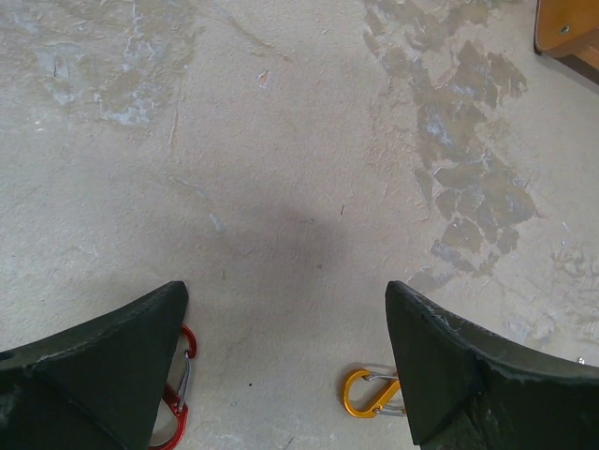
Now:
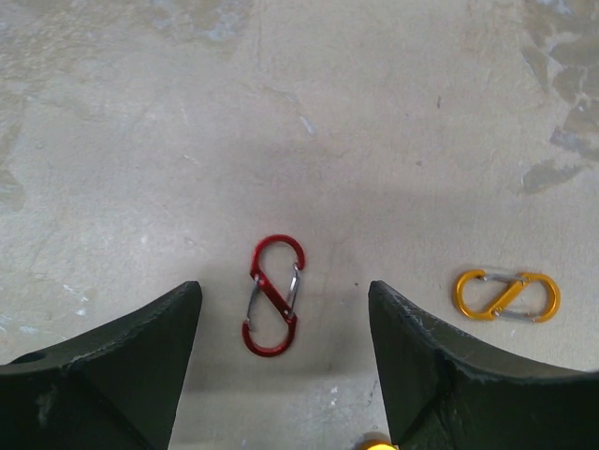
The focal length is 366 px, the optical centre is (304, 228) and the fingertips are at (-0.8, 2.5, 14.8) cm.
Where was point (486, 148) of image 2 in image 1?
[379, 255]
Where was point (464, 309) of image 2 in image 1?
[349, 407]
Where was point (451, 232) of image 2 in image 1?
[343, 332]
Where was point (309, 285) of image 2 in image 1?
[202, 387]
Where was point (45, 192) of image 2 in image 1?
out of view
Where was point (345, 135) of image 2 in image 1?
[253, 235]
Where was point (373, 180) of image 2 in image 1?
[276, 281]
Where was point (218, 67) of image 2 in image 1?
[126, 154]
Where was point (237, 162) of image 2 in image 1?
[136, 256]
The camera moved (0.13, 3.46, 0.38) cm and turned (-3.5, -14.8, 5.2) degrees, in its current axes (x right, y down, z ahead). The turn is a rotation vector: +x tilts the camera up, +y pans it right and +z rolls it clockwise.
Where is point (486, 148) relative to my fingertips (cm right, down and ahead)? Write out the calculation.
In image 1: (379, 255)
Lens distortion: small
Corrected for the turn = (379, 255) rotated by (3.5, 14.8, -5.2) degrees = (487, 222)
Disparity in y = 222 - 148 = 74 px
Pixels from centre = 222 - 228 = -6 px
Depth = (focal length * move down - pixels from centre * move ahead) / disparity = (366 * 3.46 - (-6) * 0.38) / 74 = (1266.36 - (-2.28)) / 74 = 1268.64 / 74 = 17.1 cm
Right of the camera ~ 8.6 cm
Down from the camera ~ -3.8 cm
Offset = (right, down, depth) - fingertips = (8.6, -3.8, 17.1) - (-0.8, 2.5, 14.8) = (9.4, -6.3, 2.3) cm
Between the fingers? no
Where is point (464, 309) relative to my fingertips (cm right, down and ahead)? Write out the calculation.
In image 1: (349, 407)
Lens distortion: small
Corrected for the turn = (349, 407) rotated by (3.5, 14.8, -5.2) degrees = (464, 383)
Disparity in y = 383 - 309 = 74 px
Pixels from centre = 383 - 228 = 155 px
Depth = (focal length * move down - pixels from centre * move ahead) / disparity = (366 * 3.46 - 155 * 0.38) / 74 = (1266.36 - 58.9) / 74 = 1207.46 / 74 = 16.3 cm
Right of the camera = (x - centre x) * depth / focal length = (464 - 304) * 16.3 / 366 = 7.1 cm
Down from the camera = (y - centre y) * depth / focal length = (309 - 228) * 16.3 / 366 = 3.6 cm
Offset = (right, down, depth) - fingertips = (7.1, 3.6, 16.3) - (-0.8, 2.5, 14.8) = (7.9, 1.1, 1.5) cm
Between the fingers? no
